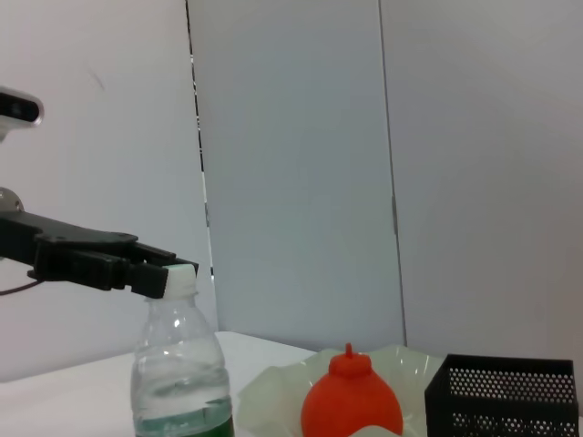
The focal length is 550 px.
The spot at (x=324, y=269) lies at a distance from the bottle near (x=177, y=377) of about 400 millimetres.
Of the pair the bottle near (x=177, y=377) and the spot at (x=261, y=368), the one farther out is the spot at (x=261, y=368).
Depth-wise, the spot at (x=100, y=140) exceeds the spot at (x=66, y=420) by 245 millimetres.
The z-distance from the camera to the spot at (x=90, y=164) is 841 millimetres.
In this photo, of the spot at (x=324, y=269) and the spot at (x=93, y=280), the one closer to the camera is the spot at (x=93, y=280).
